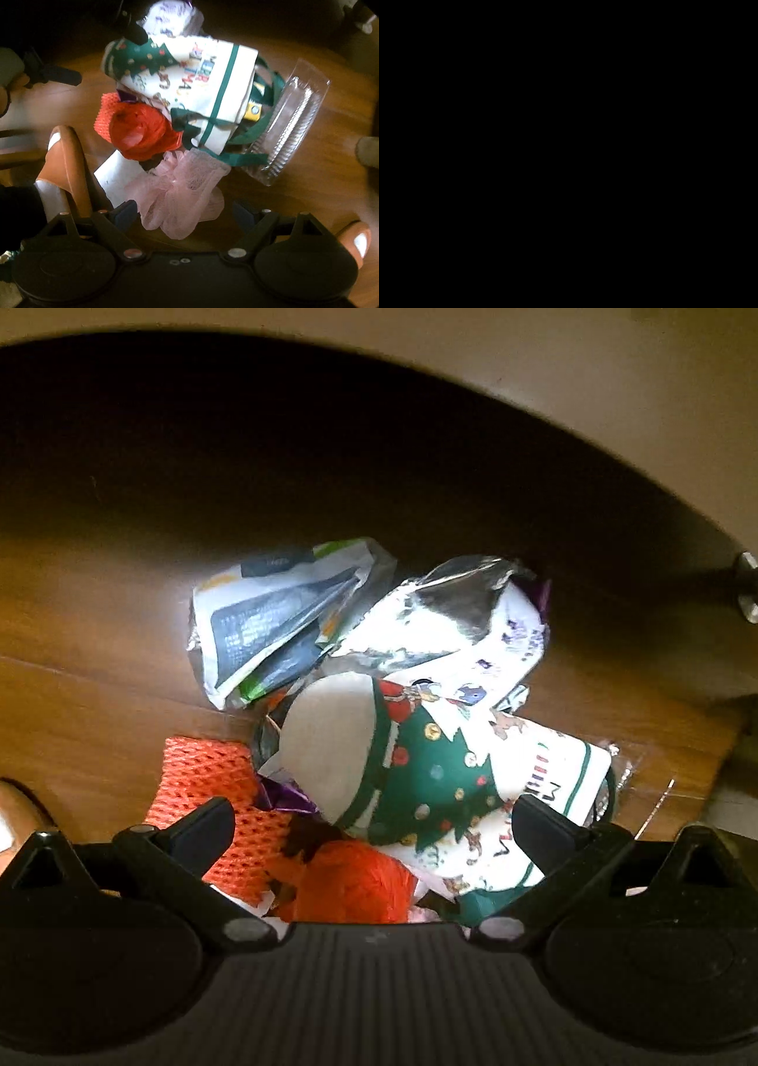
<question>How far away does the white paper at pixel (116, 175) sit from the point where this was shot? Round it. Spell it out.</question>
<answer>Thirteen inches</answer>
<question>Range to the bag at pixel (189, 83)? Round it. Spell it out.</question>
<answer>Seven inches</answer>
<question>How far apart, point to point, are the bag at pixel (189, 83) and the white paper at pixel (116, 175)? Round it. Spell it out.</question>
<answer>Nine inches</answer>
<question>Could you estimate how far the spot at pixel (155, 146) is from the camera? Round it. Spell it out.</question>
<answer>Nine inches</answer>
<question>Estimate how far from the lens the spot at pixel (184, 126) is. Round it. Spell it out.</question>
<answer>Eight inches</answer>
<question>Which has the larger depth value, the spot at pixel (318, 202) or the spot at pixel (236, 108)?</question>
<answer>The spot at pixel (318, 202)</answer>
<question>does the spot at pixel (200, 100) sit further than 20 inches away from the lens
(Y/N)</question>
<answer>N</answer>
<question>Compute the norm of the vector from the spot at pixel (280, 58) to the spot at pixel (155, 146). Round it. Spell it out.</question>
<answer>Nine inches</answer>
